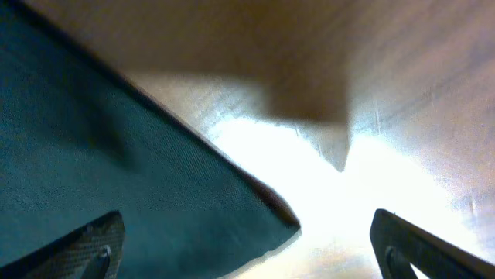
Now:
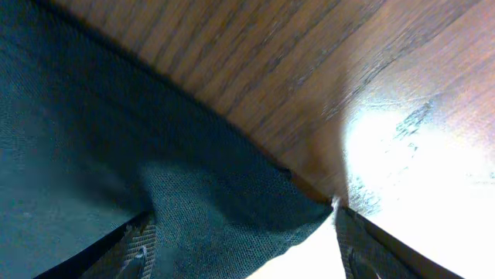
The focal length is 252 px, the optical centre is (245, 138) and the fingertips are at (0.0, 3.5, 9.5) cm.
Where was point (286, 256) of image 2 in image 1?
[268, 265]
